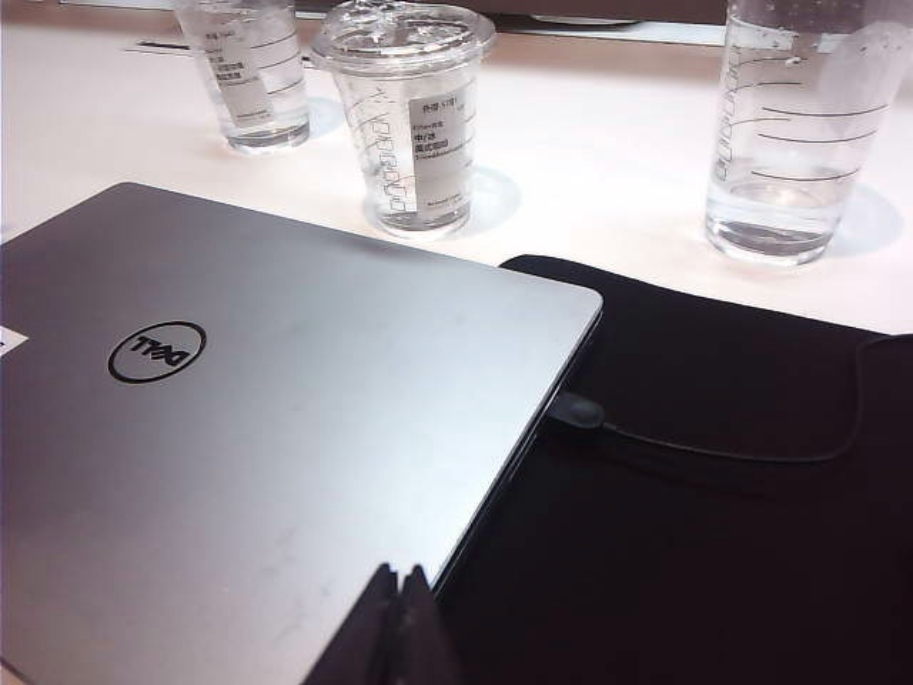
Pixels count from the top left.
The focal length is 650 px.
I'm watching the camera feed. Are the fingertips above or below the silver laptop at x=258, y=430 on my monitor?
In the 2D image, the fingertips are below the silver laptop at x=258, y=430.

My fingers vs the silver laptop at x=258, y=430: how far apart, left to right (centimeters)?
That's 7 cm left.

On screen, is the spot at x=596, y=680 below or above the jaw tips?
The spot at x=596, y=680 appears below the jaw tips in the 2D image.

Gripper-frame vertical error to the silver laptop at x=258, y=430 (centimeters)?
You'd move 7 cm down.

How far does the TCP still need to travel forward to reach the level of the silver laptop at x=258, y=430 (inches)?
Around 5 in forward.

